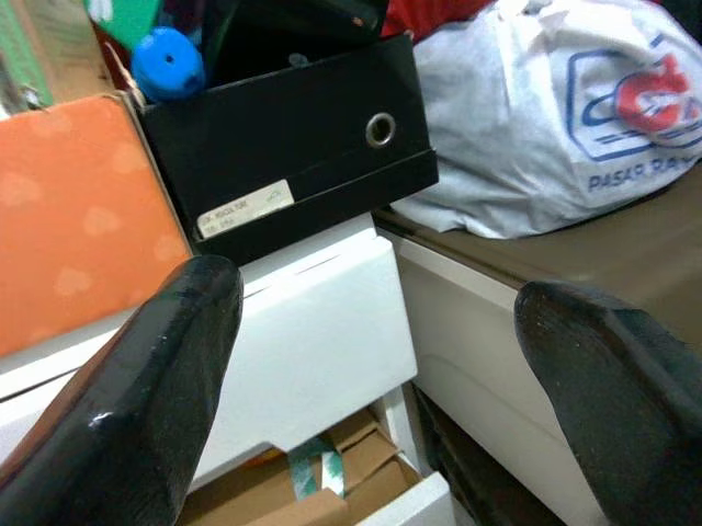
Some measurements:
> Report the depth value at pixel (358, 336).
Pixel (358, 336) is at a depth of 39 centimeters.
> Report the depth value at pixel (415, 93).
Pixel (415, 93) is at a depth of 34 centimeters.
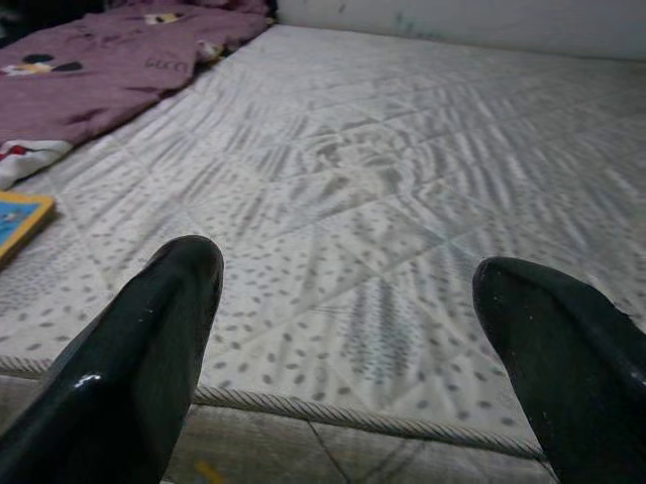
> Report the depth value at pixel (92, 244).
Pixel (92, 244) is at a depth of 38 centimeters.
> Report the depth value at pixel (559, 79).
Pixel (559, 79) is at a depth of 101 centimeters.
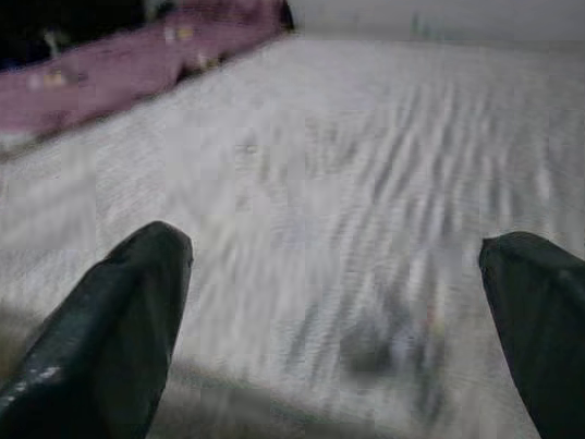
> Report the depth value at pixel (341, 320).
Pixel (341, 320) is at a depth of 36 centimeters.
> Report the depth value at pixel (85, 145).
Pixel (85, 145) is at a depth of 70 centimeters.
